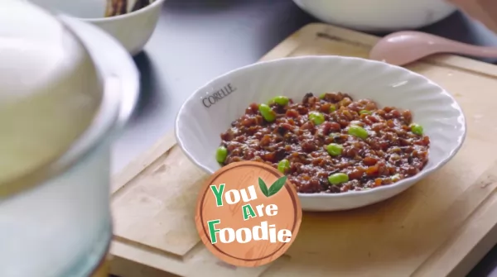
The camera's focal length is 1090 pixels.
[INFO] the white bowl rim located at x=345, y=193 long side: 195mm.
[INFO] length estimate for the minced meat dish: 153mm.
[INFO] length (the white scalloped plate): 222mm.
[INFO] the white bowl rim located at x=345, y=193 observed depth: 733mm.
